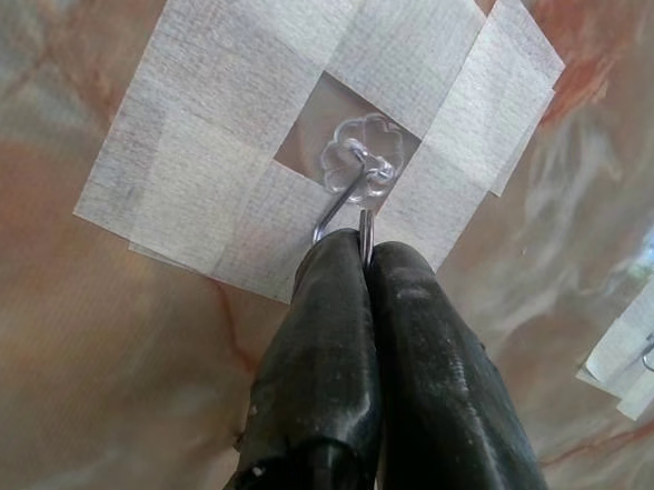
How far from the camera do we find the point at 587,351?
207mm

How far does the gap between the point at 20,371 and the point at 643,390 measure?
28.0cm

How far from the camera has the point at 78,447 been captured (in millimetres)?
109

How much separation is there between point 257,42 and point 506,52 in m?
0.068

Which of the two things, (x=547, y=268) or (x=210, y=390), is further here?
(x=547, y=268)

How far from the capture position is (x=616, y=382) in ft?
0.741

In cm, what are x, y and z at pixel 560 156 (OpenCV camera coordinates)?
(7.3, -2.8, 14.2)

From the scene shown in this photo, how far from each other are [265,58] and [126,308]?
0.209 ft

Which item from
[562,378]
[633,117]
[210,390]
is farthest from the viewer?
[562,378]

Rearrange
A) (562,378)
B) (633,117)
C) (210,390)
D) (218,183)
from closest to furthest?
(218,183), (210,390), (633,117), (562,378)

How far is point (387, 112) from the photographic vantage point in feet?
0.361

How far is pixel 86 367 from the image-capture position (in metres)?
0.103

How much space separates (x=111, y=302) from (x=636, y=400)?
267mm

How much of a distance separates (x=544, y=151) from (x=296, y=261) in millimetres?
84

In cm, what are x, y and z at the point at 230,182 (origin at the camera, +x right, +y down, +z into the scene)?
(-2.2, -1.4, 10.0)

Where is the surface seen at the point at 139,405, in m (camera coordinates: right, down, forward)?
(-0.047, 0.040, 0.113)

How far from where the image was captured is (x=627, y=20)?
0.430 feet

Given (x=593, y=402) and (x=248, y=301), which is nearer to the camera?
(x=248, y=301)

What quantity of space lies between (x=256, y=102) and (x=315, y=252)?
36 millimetres

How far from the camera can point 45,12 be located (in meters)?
0.076

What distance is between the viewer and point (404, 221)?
12.6cm

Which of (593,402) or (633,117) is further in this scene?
(593,402)

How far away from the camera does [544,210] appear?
0.150m
